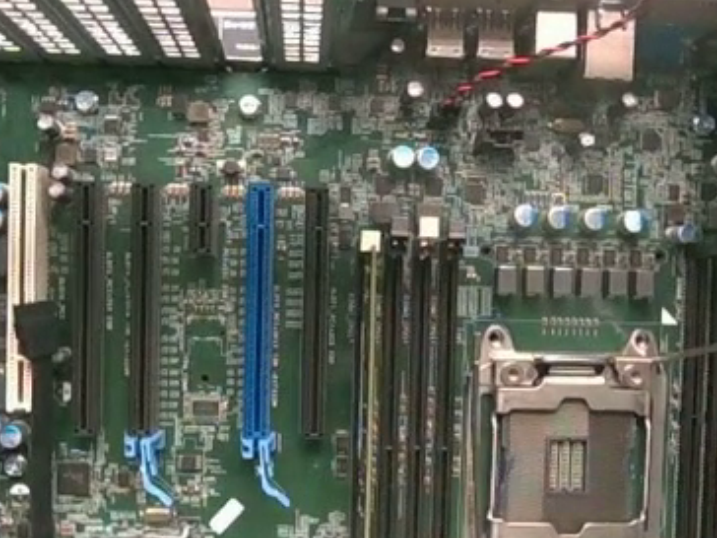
Tell me the distance between point (x=152, y=269) and the empty processor socket at pixel (x=568, y=460). Roughly is fine.
Answer: ~17cm.
For this image, determine the depth of point (x=692, y=529). Roughly is fine.
Answer: ~29cm.
In this picture, how far from the camera is point (x=306, y=464)? Roughly is fine.
Answer: ~29cm.
Guess how far the empty processor socket at pixel (x=568, y=460) is from the lens. Roughly is fine.
Answer: ~29cm.
Find the real distance, not the image one, between point (x=568, y=387) and point (x=692, y=529). Roughly is fine.
Answer: ~8cm.
